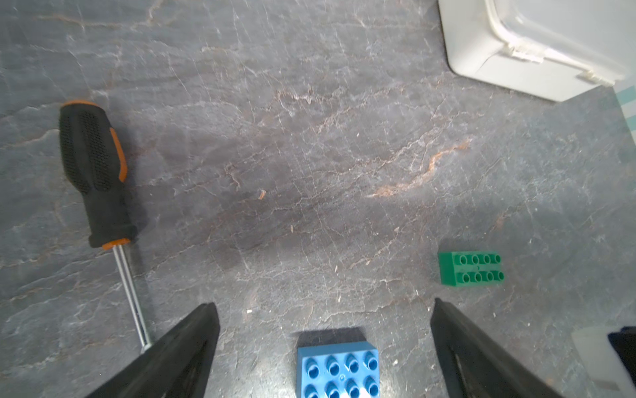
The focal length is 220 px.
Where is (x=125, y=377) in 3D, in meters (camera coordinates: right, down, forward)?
(-0.053, 0.047, 0.060)

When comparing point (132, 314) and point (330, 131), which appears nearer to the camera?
point (132, 314)

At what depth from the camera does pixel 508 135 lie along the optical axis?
0.323m

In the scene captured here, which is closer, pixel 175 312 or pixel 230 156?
pixel 175 312

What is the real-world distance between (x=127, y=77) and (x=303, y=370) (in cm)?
26.4

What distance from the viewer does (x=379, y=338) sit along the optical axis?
20.3 centimetres

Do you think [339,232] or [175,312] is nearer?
[175,312]

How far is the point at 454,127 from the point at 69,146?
1.224 ft

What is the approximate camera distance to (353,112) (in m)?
0.251

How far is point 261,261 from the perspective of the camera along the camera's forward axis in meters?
0.188

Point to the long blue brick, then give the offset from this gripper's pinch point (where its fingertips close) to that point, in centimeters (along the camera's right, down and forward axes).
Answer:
(339, 371), offset (1.3, 7.3, 7.0)

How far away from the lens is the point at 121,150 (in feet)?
0.537

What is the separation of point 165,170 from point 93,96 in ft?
0.258

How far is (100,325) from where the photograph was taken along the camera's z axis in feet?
0.490

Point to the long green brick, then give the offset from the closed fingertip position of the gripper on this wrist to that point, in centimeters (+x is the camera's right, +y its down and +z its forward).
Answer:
[470,268], offset (15.2, 2.0, 13.1)

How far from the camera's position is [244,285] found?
18.1 centimetres

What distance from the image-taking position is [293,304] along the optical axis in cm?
18.8

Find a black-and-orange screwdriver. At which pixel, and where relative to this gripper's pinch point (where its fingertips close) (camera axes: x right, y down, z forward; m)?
(95, 172), offset (-0.146, -0.064, 0.048)

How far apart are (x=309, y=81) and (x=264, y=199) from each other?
0.435 ft

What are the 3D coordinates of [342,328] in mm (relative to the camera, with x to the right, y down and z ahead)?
(18, 111, 195)
